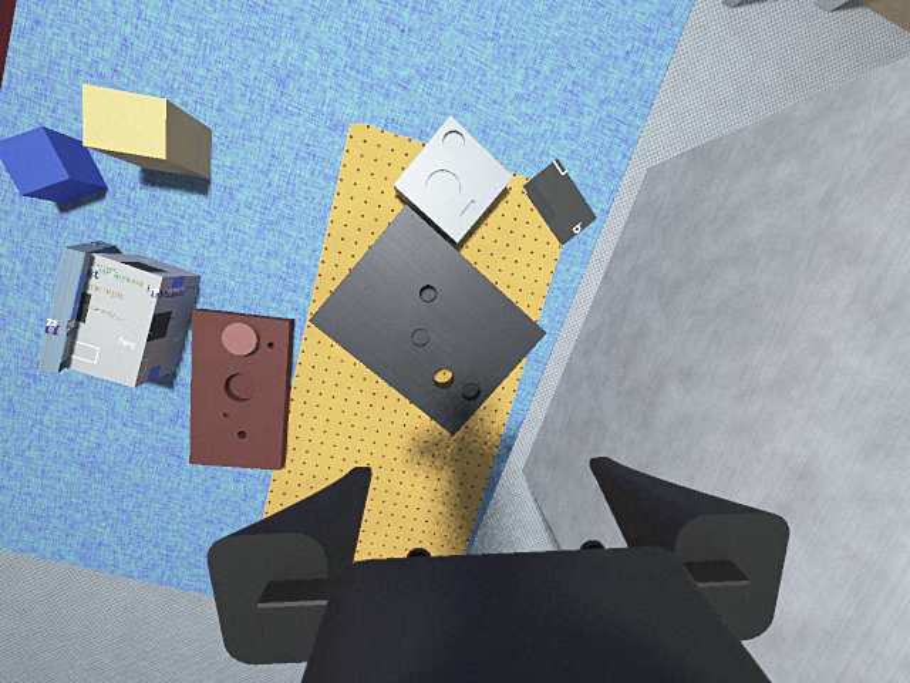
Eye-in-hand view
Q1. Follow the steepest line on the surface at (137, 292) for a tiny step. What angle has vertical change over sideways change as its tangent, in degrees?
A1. 0

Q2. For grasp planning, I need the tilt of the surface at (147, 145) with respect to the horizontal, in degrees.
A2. 0

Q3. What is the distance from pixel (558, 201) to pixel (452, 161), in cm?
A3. 13.9

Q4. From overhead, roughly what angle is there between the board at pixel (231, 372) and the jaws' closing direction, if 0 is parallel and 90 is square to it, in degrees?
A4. 81

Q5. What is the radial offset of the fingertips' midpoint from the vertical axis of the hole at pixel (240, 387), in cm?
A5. 23.9

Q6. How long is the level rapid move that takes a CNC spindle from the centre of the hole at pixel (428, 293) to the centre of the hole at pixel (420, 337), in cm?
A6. 5.2

